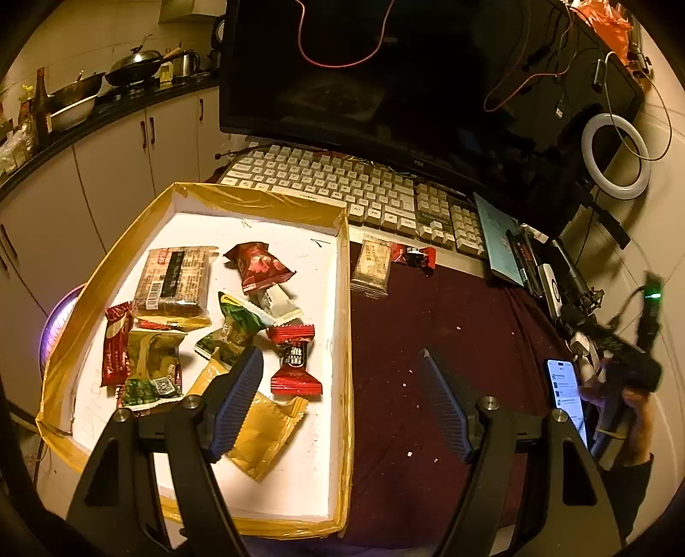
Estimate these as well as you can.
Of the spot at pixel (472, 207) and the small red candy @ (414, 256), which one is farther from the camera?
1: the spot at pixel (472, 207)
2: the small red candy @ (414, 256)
1
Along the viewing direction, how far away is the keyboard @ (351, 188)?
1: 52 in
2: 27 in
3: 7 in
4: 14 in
4
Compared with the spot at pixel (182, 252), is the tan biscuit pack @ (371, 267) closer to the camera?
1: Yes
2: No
2
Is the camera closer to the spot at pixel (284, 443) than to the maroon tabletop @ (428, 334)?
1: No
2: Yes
2
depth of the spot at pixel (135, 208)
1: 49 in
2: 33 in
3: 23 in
2
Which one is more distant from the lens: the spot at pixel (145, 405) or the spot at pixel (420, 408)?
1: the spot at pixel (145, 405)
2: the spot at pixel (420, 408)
2
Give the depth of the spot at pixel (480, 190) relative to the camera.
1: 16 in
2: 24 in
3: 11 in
1
